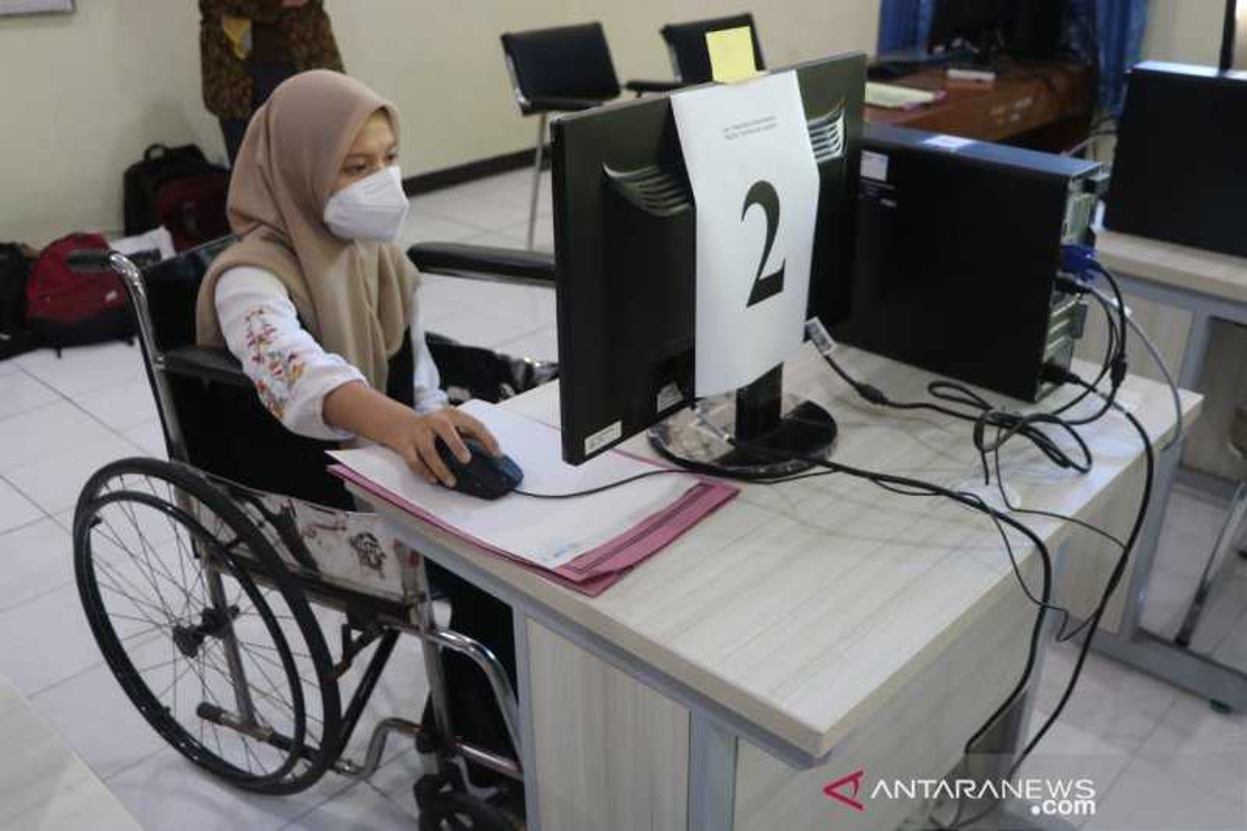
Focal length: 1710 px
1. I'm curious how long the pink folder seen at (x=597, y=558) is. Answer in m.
I'd put the pink folder seen at (x=597, y=558) at 0.35 metres.
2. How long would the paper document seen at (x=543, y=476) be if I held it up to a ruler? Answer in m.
Roughly 0.36 metres.
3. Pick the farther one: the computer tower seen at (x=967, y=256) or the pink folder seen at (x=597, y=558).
It would be the computer tower.
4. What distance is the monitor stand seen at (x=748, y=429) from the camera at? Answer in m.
Roughly 1.66 metres.
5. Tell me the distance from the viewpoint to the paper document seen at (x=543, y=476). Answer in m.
Around 1.60 metres.
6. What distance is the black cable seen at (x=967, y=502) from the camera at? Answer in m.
The depth is 1.56 metres.
